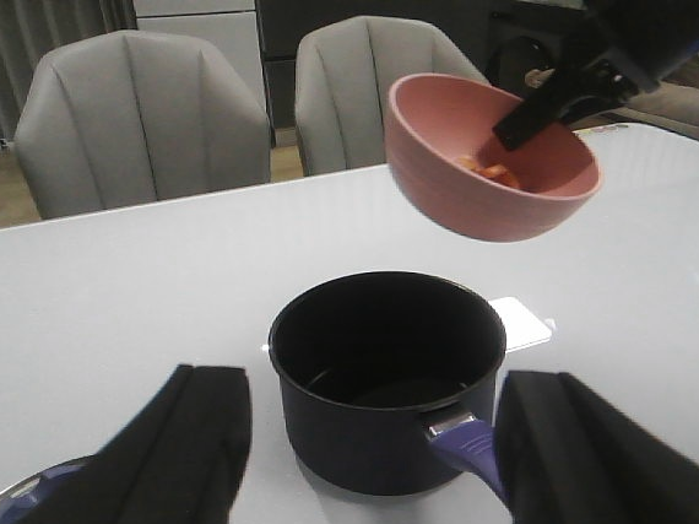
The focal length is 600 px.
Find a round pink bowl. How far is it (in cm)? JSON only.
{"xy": [439, 122], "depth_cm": 39.6}
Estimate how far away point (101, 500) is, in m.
0.07
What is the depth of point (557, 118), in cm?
37.2
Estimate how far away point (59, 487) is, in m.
0.08
